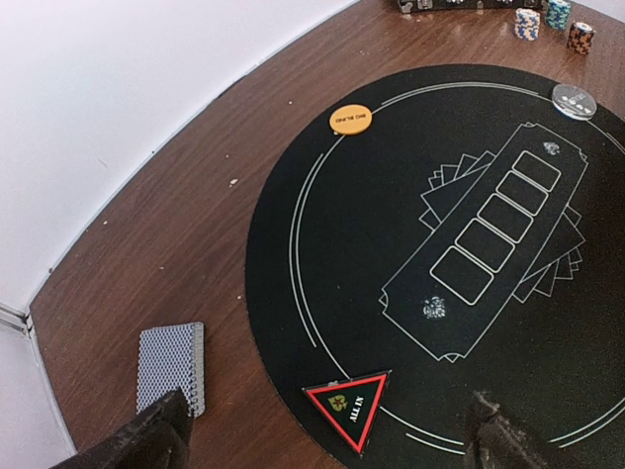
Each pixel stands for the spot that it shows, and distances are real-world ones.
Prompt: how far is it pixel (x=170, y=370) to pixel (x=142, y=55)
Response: 413 millimetres

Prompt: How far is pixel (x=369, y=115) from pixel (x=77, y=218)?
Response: 451 millimetres

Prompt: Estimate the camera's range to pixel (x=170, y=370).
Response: 257 millimetres

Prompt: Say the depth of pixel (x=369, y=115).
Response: 362 millimetres

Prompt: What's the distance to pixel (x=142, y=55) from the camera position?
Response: 389 millimetres

